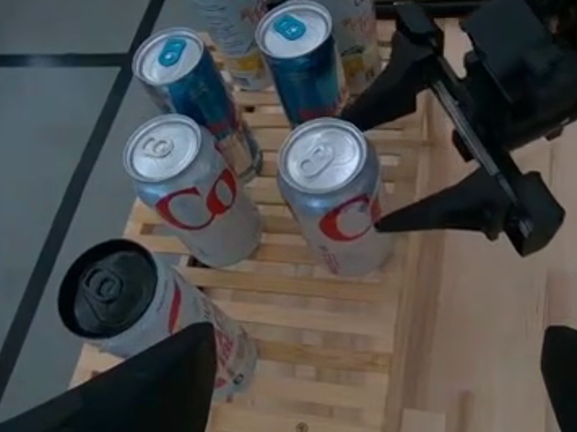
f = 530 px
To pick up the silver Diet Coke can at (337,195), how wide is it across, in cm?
around 5.6 centimeters
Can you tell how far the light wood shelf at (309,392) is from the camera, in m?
around 0.379 meters
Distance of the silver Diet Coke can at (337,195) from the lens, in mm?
around 305 millimeters
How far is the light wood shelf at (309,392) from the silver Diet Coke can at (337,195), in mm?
around 153 millimeters
